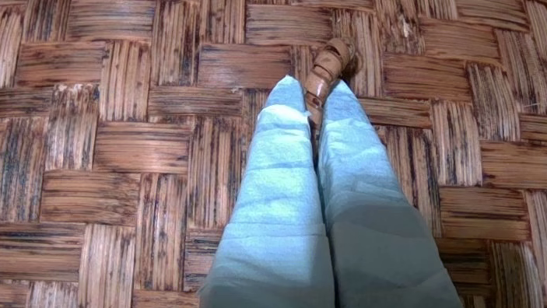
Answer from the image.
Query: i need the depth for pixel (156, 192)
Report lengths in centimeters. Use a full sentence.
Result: In this image, the depth of pixel (156, 192) is roughly 13.1 centimeters.
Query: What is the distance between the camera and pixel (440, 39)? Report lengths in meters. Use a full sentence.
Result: From the viewpoint of this photo, pixel (440, 39) is 0.150 meters away.
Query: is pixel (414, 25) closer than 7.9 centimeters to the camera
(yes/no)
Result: No.
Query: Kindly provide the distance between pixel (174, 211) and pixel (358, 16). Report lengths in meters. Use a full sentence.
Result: The estimated distance from pixel (358, 16) to pixel (174, 211) is 0.078 meters.
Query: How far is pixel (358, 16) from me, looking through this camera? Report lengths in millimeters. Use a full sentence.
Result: The estimated depth of pixel (358, 16) from the camera is 149 millimeters.
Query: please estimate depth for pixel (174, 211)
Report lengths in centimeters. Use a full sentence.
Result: From the lens, pixel (174, 211) is about 13.0 centimeters away.
